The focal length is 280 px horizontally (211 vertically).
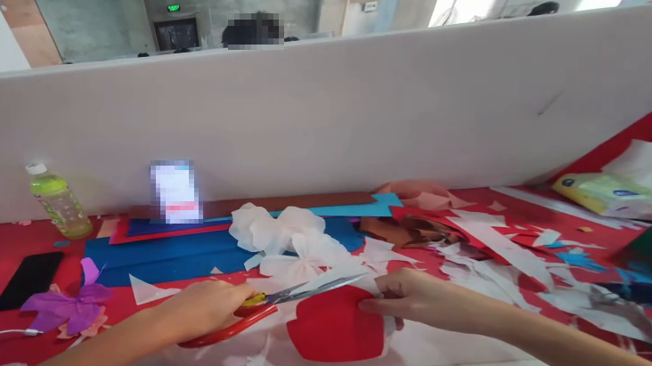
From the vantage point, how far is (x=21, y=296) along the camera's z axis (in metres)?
0.279

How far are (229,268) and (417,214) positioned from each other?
1.259 ft

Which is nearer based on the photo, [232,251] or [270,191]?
[232,251]

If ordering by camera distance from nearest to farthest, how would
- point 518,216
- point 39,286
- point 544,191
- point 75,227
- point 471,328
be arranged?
point 471,328
point 39,286
point 75,227
point 518,216
point 544,191

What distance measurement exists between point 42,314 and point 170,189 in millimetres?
342

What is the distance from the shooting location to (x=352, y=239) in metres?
0.543

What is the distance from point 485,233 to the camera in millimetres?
592

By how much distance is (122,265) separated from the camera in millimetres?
383

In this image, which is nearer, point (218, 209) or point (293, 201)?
point (218, 209)

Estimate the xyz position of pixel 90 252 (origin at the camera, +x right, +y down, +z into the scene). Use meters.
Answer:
(-0.411, 0.166, 0.386)

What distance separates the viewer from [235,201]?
21.19 inches

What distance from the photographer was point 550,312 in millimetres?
475

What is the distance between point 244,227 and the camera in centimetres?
48.4

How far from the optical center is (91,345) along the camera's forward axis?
154mm

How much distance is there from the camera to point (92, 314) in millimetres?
289

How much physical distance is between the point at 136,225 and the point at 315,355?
41.0 cm

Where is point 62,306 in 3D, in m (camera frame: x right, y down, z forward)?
(-0.366, 0.240, 0.280)

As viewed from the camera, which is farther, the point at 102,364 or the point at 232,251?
the point at 232,251

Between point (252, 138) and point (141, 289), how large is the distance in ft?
1.350

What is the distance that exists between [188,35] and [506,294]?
21.126 ft

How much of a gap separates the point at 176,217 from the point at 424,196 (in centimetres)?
49.2

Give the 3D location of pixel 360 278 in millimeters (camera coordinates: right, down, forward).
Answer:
(33, 127, 305)

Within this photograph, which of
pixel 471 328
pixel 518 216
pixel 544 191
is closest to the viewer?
pixel 471 328
